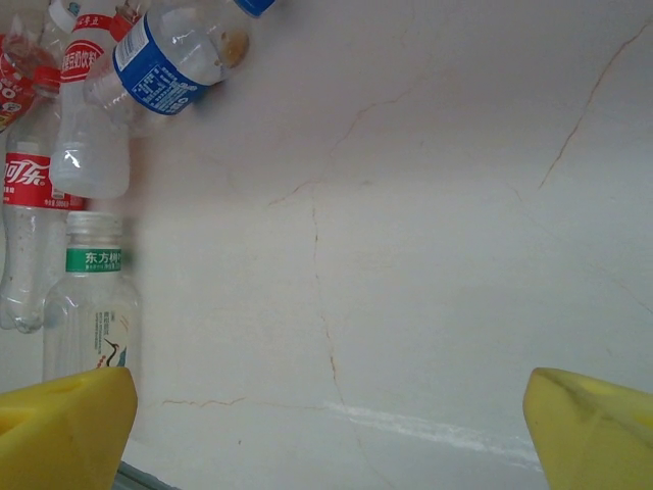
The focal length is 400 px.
- the green-labelled bottle z distance from camera (mm): 306
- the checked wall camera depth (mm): Not in frame.
- measured distance the spot at x=387, y=293 to the spot at x=295, y=158 (mm): 102
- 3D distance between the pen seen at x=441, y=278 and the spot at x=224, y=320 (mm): Not in view.
- range to the spot at x=213, y=151 (mm): 293
- distance from camera to the blue-labelled bottle (mm): 242
